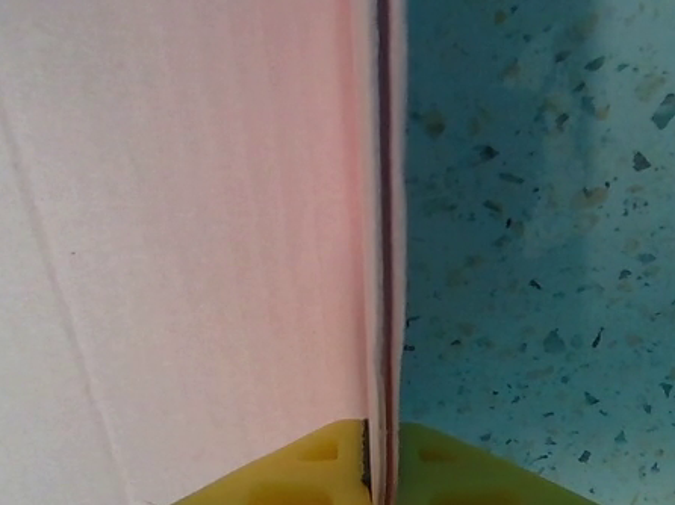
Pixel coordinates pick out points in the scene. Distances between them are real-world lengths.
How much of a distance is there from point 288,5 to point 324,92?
0.012 metres

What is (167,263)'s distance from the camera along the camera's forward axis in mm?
92

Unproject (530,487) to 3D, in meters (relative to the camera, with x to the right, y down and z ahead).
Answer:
(0.023, 0.027, 0.068)

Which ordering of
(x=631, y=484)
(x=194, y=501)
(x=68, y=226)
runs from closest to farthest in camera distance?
(x=194, y=501) < (x=68, y=226) < (x=631, y=484)

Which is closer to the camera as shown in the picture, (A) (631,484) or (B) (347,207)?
(B) (347,207)

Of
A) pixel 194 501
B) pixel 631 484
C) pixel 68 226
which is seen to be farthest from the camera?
pixel 631 484

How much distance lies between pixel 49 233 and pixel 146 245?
0.047 feet

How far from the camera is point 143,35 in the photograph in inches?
3.01

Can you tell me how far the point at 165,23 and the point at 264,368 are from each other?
2.16 inches

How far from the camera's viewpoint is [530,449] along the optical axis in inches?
4.23

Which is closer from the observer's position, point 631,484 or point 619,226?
point 619,226

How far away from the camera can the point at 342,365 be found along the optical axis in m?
0.099

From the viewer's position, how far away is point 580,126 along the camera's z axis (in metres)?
0.080

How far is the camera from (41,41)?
78 millimetres

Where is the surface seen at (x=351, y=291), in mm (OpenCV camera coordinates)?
(2, 6, 93)

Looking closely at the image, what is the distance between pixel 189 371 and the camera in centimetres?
10.1

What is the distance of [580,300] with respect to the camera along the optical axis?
0.304 ft

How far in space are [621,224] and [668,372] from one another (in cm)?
3.1

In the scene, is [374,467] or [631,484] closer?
[374,467]

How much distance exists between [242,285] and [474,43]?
1.92 inches

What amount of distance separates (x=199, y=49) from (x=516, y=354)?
2.67 inches

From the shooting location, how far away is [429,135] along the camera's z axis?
82mm

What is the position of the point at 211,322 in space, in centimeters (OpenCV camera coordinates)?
(-2.0, 1.1, 9.6)
